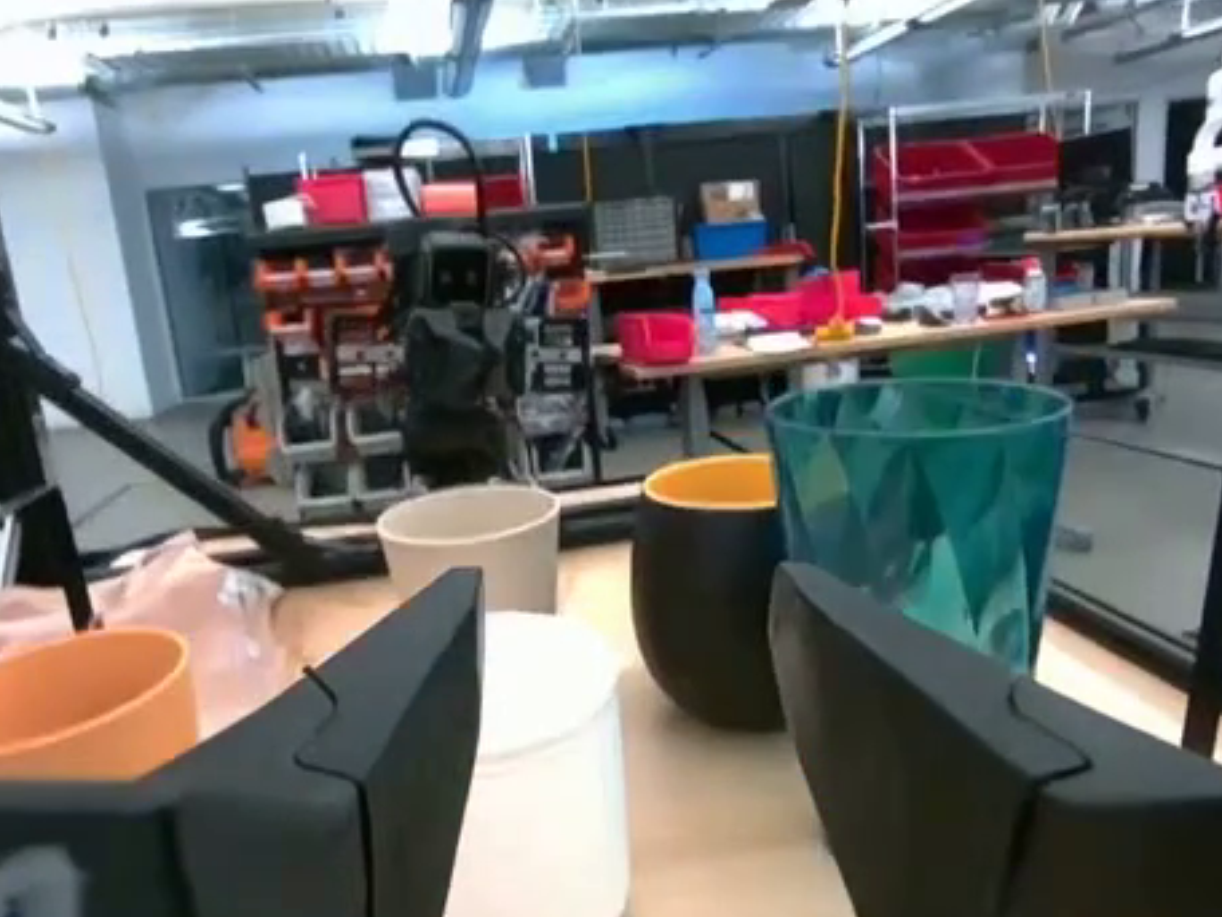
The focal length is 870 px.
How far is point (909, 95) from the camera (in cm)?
459.0
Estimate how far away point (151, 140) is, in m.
4.933
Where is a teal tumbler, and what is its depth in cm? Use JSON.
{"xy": [917, 459], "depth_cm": 23.7}
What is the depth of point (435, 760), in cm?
7.8
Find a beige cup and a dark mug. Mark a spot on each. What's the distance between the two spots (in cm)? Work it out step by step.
Beige cup: pixel (475, 510), depth ~ 41.8 cm
Dark mug: pixel (708, 529), depth ~ 34.8 cm
Difference in the image plane ~ 9.9 cm
Depth difference = 41.8 - 34.8 = 7.0 cm
Distance = sqrt(difference in the image plane**2 + depth difference**2) = sqrt(9.9**2 + 7.0**2) = 12.1 cm
